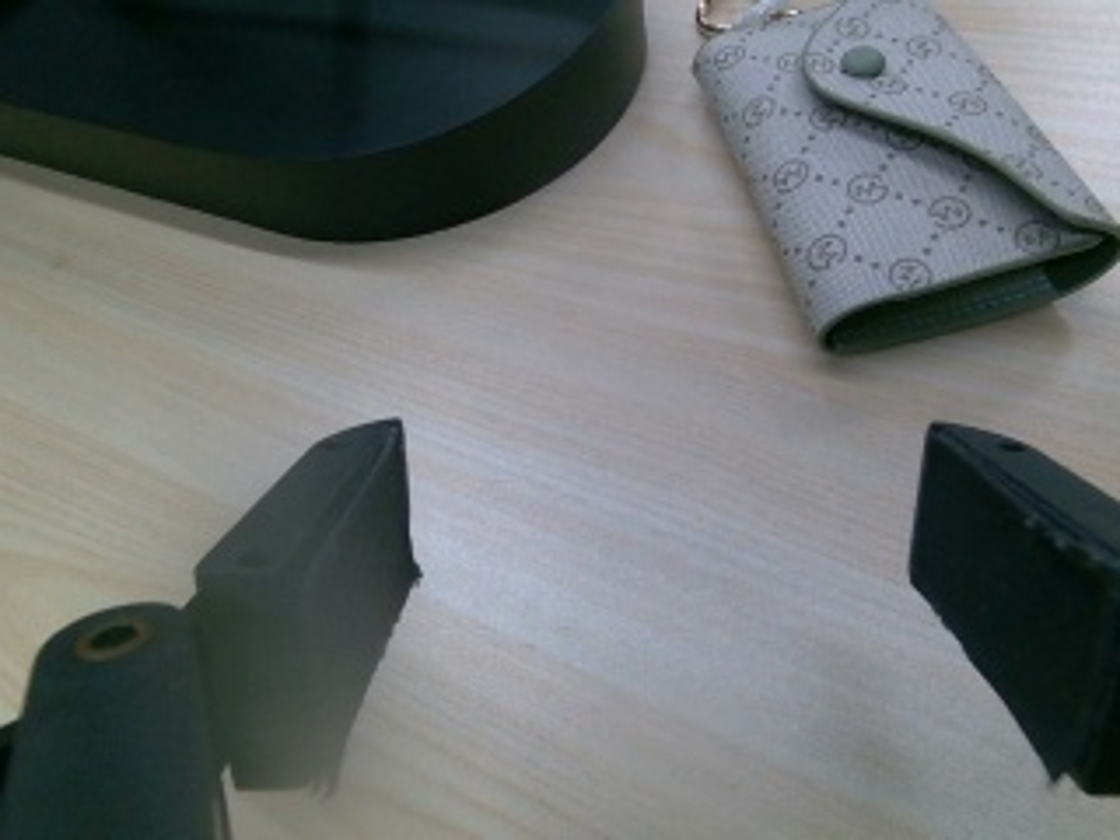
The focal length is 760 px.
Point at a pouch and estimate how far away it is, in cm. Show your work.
Location: (908, 159)
Edge pixels: (762, 217), (1017, 102)
Span in the image = sqrt((1017 - 762)^2 + (217 - 102)^2) = 280 px
Actual span ≈ 6.1 cm
Distance = focal length * actual span / span in the image = 760 * 6.1 / 280 = 16.6 cm
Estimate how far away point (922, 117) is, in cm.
16.4
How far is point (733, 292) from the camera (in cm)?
18.3
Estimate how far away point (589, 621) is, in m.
0.147
